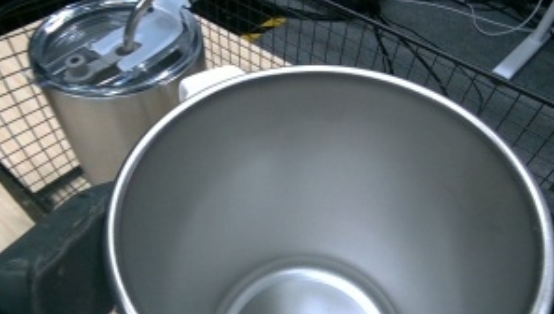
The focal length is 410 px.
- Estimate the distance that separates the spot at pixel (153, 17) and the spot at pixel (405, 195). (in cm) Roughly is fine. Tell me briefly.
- Going straight from the spot at pixel (153, 17) to the spot at pixel (405, 195) covers 17 centimetres.
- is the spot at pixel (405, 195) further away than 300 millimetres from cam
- No
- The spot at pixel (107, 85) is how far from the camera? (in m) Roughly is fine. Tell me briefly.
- The spot at pixel (107, 85) sits 0.19 metres from the camera.
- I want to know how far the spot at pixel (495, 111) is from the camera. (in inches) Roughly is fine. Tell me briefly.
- Seen from the camera, the spot at pixel (495, 111) lies at a depth of 56 inches.
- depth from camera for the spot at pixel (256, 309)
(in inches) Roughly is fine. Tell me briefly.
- The distance from the camera to the spot at pixel (256, 309) is 5 inches.
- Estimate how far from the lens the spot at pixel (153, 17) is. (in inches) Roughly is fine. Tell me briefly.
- Seen from the camera, the spot at pixel (153, 17) lies at a depth of 9 inches.
